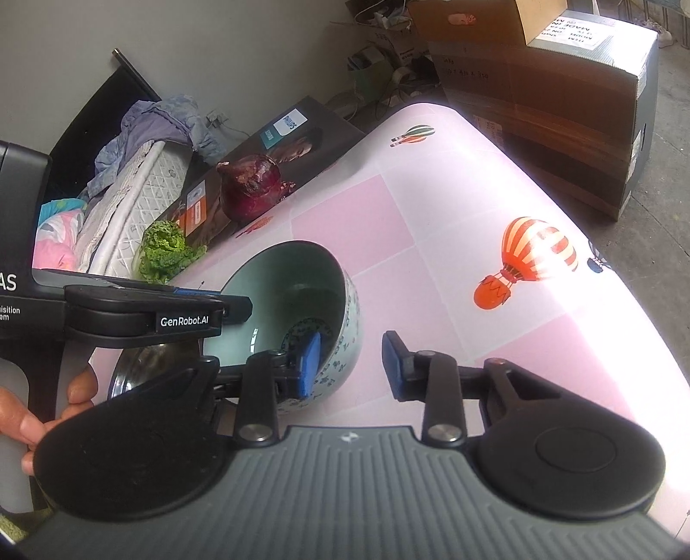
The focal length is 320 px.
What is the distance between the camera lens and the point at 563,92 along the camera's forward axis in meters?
0.482

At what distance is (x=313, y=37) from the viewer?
4.271ft

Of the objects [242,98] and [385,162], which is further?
[242,98]

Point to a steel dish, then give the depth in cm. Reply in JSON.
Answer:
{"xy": [142, 366], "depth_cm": 24.0}

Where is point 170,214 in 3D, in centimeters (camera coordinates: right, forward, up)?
(-42.1, 67.4, 11.6)

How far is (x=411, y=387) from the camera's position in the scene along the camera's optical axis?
0.093 m

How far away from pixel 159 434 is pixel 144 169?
1175 mm

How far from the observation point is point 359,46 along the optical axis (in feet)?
4.518

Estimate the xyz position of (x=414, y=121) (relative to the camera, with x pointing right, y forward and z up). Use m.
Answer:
(0.078, 0.352, 0.169)

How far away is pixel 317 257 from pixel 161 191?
112.3 centimetres

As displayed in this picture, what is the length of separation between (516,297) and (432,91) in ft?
3.791

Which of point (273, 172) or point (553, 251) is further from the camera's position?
point (273, 172)

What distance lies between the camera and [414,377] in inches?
3.66

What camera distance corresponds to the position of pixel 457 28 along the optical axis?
1.829ft

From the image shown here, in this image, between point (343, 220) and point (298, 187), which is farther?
point (298, 187)

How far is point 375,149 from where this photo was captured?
13.36 inches

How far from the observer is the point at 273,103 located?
1.499 metres

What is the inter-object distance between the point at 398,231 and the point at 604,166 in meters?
0.618
